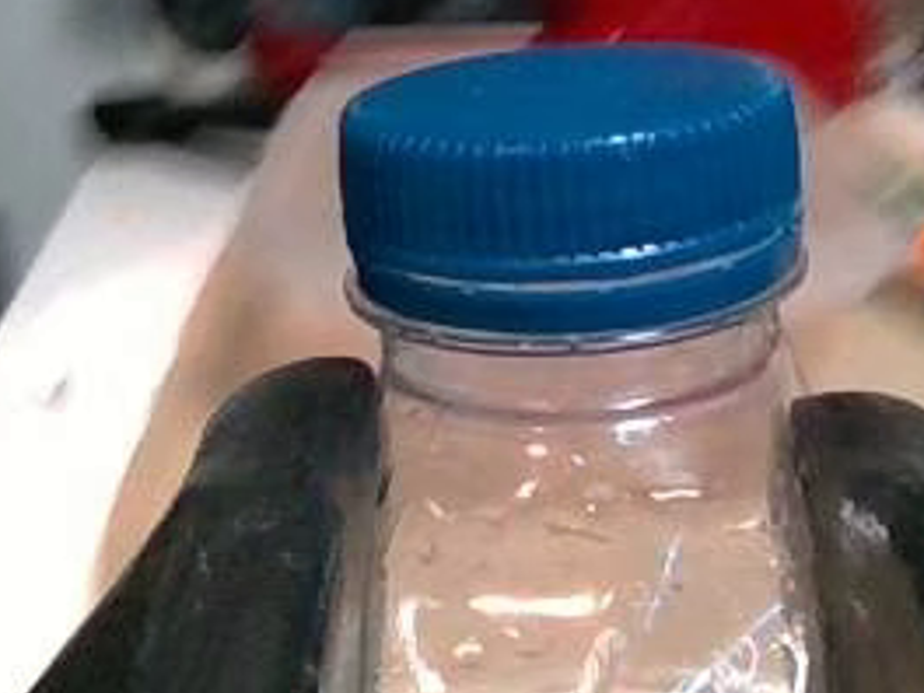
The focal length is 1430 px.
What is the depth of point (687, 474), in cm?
9.3
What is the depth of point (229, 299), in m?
0.377
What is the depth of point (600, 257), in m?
0.084
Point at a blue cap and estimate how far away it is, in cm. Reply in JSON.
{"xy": [572, 187], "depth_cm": 8.3}
